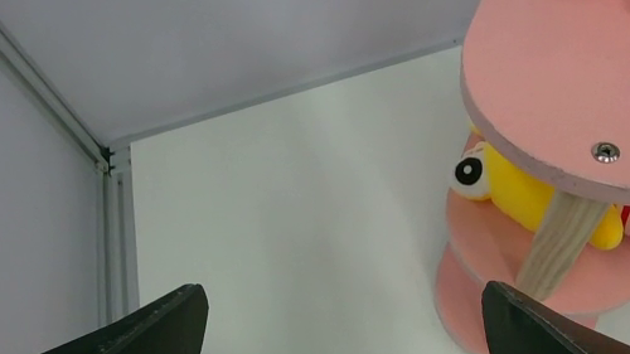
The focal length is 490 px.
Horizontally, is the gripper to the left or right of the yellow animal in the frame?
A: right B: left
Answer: B
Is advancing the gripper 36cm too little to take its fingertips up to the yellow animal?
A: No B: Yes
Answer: A
